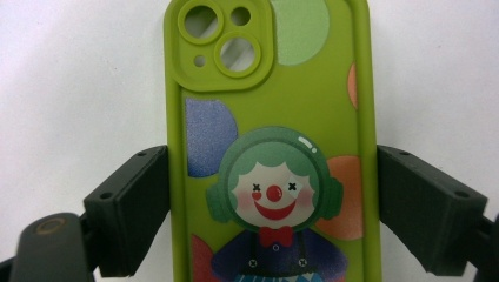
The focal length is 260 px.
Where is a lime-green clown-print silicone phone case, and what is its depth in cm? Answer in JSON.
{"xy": [271, 105], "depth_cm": 8.6}
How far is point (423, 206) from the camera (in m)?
0.065
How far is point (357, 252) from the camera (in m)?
0.085
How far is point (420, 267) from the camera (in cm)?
10.4
